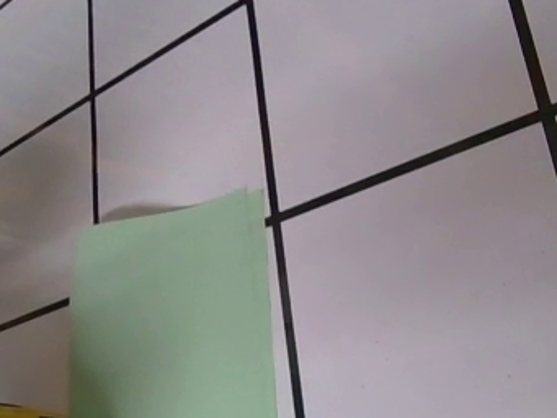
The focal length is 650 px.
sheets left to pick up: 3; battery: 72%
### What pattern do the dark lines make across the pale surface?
A grid of black lines

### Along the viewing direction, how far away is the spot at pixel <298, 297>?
About 0.223 m

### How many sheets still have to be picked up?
3 sheets

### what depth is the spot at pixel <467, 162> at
About 0.198 m

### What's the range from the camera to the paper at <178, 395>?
About 0.245 m

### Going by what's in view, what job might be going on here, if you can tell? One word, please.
Unclear

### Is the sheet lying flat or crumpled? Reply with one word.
Flat

